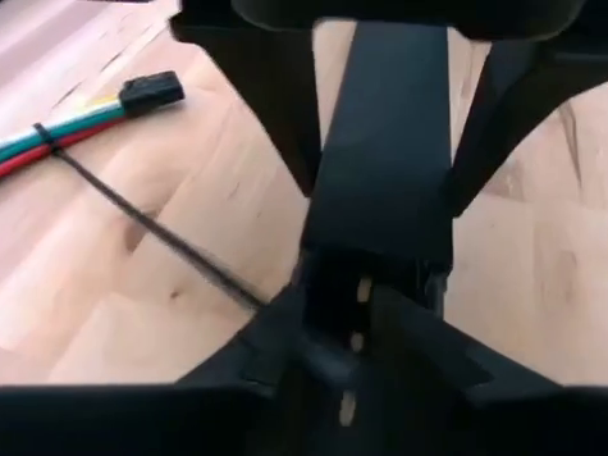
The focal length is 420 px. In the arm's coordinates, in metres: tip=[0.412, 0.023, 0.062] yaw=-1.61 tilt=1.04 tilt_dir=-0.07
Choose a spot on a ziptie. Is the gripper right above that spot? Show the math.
Ziptie: at (183, 249)
Where the gripper would land: (325, 388)
Offset right in the picture ≈ -0.065 m
Offset up in the picture ≈ 0.064 m
Picture right, in the arm's axes = (cos(yaw), sin(yaw)) = (cos(-1.61), sin(-1.61)) = (-0.039, -0.999)
Picture up, in the arm's axes = (-sin(yaw), cos(yaw)) = (0.999, -0.039)
Move = offset right × picture right + offset up × picture up = -0.065 × (-0.039, -0.999) + 0.064 × (0.999, -0.039) = (0.066, 0.062) m
New position = tip + move = (0.412, 0.023) + (0.066, 0.062) = (0.478, 0.085) m
Distance to move = √(0.066² + 0.062²) = 0.091 m
Lined up (within 0.02 m)? 0.091 ≥ 0.02, so no
